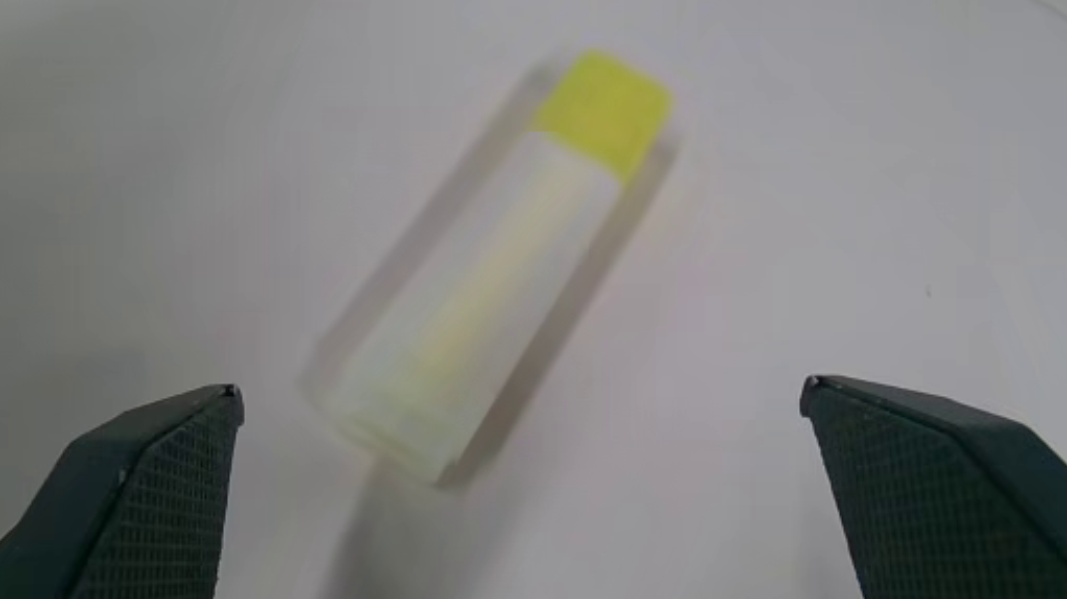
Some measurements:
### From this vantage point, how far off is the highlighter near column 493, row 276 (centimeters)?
Seen from the camera, the highlighter near column 493, row 276 lies at a depth of 15.3 cm.

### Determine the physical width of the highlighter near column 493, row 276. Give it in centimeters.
The highlighter near column 493, row 276 is roughly 2.5 cm across.

